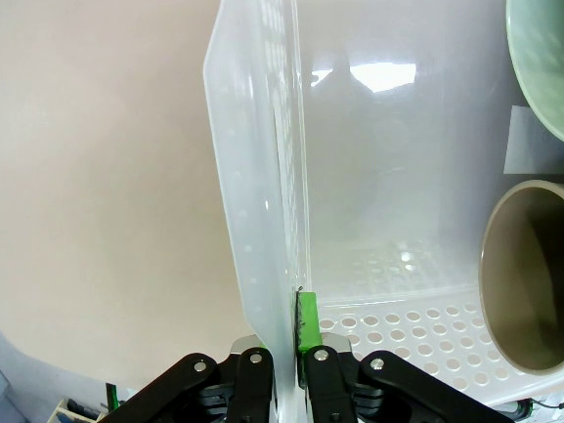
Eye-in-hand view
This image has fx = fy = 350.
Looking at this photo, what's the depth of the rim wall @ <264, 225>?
It's roughly 0.091m from the lens.
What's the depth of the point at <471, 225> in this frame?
It's about 0.195m away.
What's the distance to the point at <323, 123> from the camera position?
About 0.179m from the camera.
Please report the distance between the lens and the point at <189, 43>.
0.169m, roughly.
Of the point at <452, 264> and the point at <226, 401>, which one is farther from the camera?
I'd go with the point at <452, 264>.
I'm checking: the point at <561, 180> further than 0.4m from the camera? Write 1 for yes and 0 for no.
0
